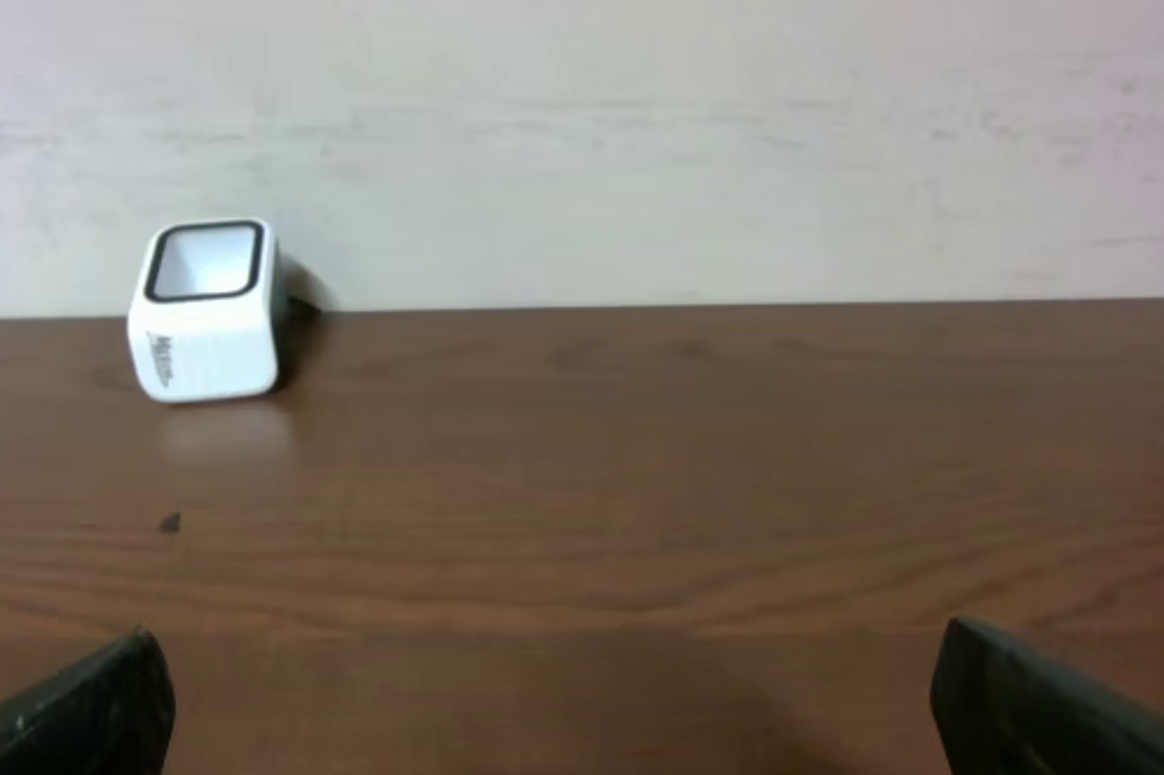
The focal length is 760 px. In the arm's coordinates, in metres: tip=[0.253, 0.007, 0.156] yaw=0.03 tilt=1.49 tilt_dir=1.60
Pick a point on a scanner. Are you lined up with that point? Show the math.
Scanner: at (216, 310)
Spot straight below the gripper: below the image
Gap right in the image ≈ -0.208 m
Gap up in the image ≈ 0.381 m
Image right, in the arm's axes = (cos(yaw), sin(yaw)) = (cos(0.03), sin(0.03)) = (1.000, 0.030)
Image up, in the arm's axes = (-sin(yaw), cos(yaw)) = (-0.030, 1.000)
Move = gap right × image right + gap up × image up = -0.208 × (1.000, 0.030) + 0.381 × (-0.030, 1.000) = (-0.219, 0.375) m
New position = tip + move = (0.253, 0.007) + (-0.219, 0.375) = (0.034, 0.382) m
Distance to move = √((-0.219)² + 0.375²) = 0.434 m
Lined up (within 0.02 m)? 0.434 ≥ 0.02, so no
